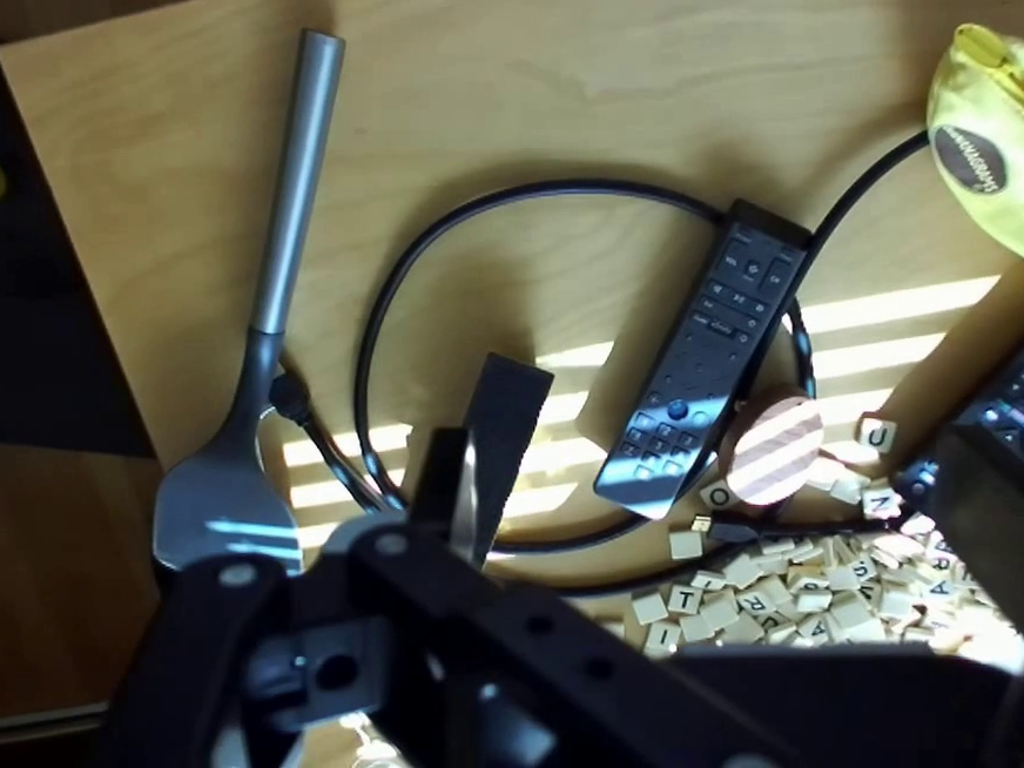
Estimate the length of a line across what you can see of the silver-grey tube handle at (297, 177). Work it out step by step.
Real size ≈ 15.7 cm
Edge pixels: (270, 334), (323, 34)
Apparent size = sqrt((323 - 270)^2 + (334 - 34)^2) = 305 px
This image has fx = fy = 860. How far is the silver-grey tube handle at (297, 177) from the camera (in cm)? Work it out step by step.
Distance = focal length * real size / apparent size = 860 * 15.7 / 305 = 44.3 cm
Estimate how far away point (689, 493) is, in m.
0.52
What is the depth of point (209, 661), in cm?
9.2
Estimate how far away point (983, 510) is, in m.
0.14
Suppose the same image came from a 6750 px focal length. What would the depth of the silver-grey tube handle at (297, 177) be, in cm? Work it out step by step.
Distance = focal length * real size / apparent size = 6750 * 15.7 / 305 = 347.5 cm
